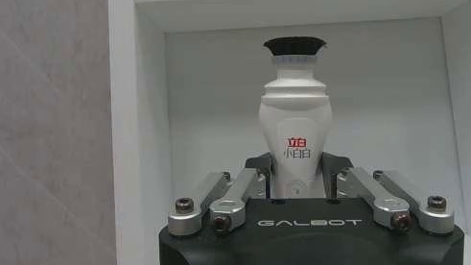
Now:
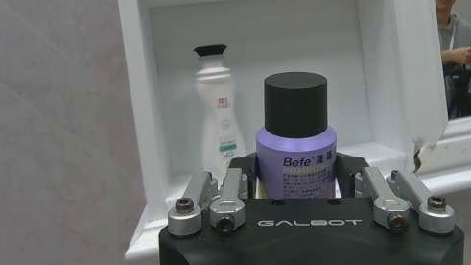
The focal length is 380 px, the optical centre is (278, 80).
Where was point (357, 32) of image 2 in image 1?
[443, 75]
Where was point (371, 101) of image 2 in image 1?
[466, 175]
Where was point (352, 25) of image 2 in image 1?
[436, 65]
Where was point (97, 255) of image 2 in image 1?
out of view
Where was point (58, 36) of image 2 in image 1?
[52, 66]
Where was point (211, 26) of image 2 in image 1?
[243, 60]
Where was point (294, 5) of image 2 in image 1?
[356, 36]
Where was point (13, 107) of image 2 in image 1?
out of view
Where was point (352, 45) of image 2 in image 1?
[436, 93]
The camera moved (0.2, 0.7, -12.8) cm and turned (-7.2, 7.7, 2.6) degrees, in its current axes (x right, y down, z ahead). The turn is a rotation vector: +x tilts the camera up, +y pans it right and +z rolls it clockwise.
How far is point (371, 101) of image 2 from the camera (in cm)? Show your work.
Match in image 1: (466, 175)
Lens distortion: small
Corrected for the turn = (466, 175) rotated by (7.2, -7.7, -2.6) degrees = (406, 115)
Shift in x = 406 - 371 = 35 px
Pixels from centre = 406 - 278 = 128 px
Depth = (focal length · move right - pixels from centre · move ahead) / shift = (380 · 0.2 - 128 · (-12.8)) / 35 = (76 - (-1638.4)) / 35 = 1714.4 / 35 = 49.0 cm
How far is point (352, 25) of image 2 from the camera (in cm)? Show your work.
Match in image 1: (436, 65)
Lens distortion: small
Corrected for the turn = (436, 65) rotated by (7.2, -7.7, -2.6) degrees = (379, 13)
Shift in x = 379 - 352 = 27 px
Pixels from centre = 379 - 278 = 101 px
Depth = (focal length · move right - pixels from centre · move ahead) / shift = (380 · 0.2 - 101 · (-12.8)) / 27 = (76 - (-1292.8)) / 27 = 1368.8 / 27 = 50.7 cm
